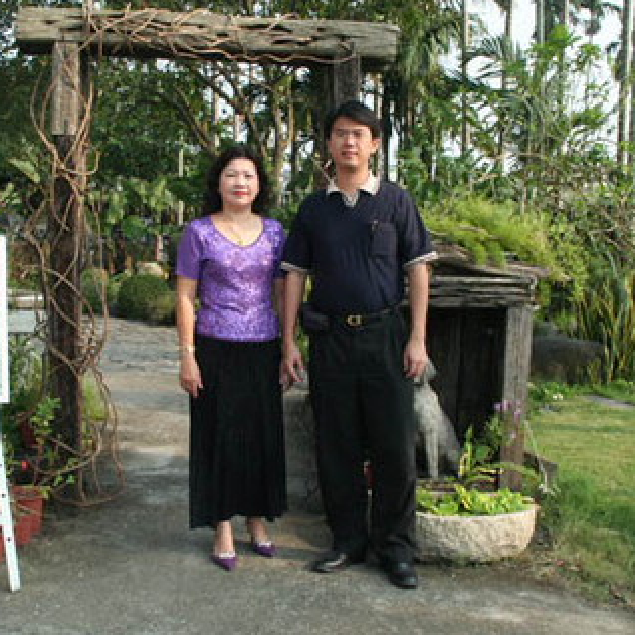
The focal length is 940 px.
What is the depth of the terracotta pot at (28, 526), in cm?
431.6
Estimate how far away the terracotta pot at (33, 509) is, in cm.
446.9
